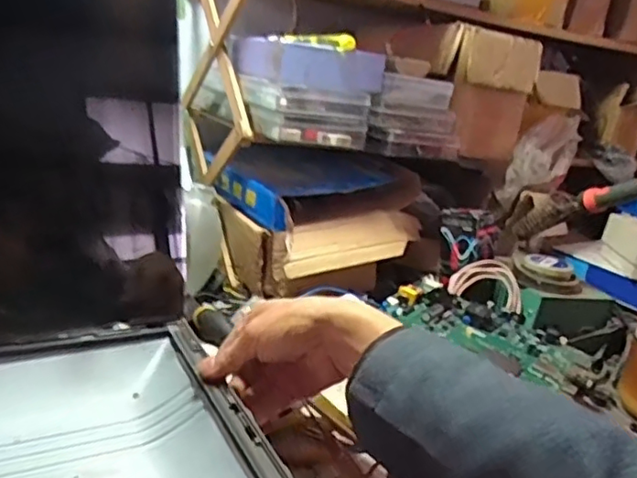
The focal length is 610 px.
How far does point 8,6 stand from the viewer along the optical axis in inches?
74.11

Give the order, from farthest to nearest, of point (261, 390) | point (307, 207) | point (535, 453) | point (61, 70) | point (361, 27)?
point (61, 70) > point (361, 27) > point (307, 207) > point (261, 390) > point (535, 453)

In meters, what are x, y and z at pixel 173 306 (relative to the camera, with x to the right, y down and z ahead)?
(-0.165, 0.076, 0.691)

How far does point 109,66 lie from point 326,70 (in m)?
1.72

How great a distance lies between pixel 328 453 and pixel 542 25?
27.14 inches

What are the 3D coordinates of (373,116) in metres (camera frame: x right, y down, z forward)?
(0.062, -0.138, 0.686)

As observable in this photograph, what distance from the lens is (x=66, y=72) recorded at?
6.747 ft

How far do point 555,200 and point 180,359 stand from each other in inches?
17.41

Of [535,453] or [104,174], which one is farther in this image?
[104,174]

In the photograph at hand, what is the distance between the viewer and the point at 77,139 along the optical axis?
2.11m

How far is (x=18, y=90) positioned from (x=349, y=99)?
1.68 meters

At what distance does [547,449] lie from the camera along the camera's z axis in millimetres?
305

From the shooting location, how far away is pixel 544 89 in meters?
0.93

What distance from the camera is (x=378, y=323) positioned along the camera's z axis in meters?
0.44

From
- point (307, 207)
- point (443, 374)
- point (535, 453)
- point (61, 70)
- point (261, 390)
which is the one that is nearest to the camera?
point (535, 453)

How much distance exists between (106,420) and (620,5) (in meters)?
0.91

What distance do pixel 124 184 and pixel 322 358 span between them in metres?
1.91

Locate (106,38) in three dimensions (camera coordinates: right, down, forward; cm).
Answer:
(-73.6, -69.5, 211.3)

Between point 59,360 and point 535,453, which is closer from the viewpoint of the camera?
point 535,453

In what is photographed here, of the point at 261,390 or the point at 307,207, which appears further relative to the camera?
the point at 307,207

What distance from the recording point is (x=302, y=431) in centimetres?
49.8

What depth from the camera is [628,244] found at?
0.82 m

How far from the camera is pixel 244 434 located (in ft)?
1.43
